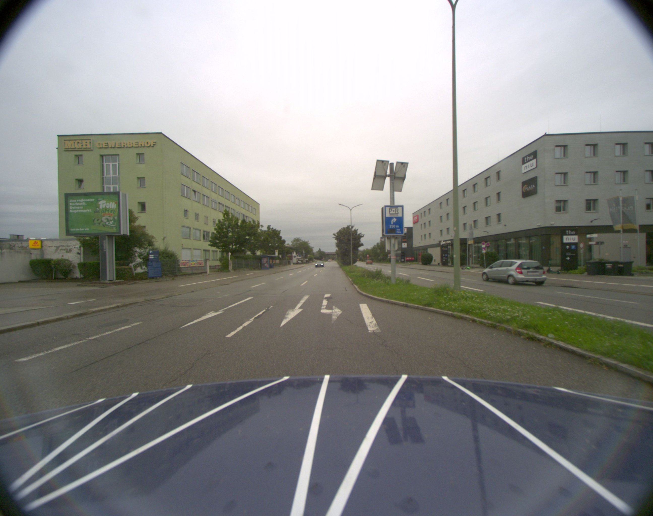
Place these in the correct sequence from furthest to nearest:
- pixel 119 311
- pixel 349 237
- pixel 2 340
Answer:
pixel 349 237 > pixel 119 311 > pixel 2 340

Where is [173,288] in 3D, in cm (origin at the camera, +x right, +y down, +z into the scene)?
(-1037, 185, 1539)

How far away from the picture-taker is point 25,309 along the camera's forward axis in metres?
8.55

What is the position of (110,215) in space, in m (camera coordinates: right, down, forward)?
(-14.02, -2.94, 14.83)

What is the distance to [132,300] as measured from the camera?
10.9 metres

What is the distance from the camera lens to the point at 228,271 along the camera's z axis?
2932 centimetres

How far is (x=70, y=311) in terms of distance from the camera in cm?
839

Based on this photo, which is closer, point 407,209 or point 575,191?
point 407,209

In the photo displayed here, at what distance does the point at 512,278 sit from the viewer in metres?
14.1

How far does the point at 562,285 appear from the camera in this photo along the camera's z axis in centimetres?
1373

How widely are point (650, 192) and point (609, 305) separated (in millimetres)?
33255

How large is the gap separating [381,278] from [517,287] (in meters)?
7.56

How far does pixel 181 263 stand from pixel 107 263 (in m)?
5.38

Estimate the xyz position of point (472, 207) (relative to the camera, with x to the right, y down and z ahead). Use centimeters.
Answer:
(2541, -928, 4016)

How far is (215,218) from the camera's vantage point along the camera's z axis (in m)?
44.4

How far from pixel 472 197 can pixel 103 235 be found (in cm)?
4815

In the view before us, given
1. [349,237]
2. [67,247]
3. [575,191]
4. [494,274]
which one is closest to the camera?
[494,274]

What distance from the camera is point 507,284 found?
14.8 meters

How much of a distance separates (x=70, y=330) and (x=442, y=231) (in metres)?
57.6

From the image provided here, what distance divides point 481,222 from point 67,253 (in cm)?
5014

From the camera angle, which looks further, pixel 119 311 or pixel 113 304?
pixel 113 304

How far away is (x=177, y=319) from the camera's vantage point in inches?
285

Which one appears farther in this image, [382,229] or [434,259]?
[434,259]
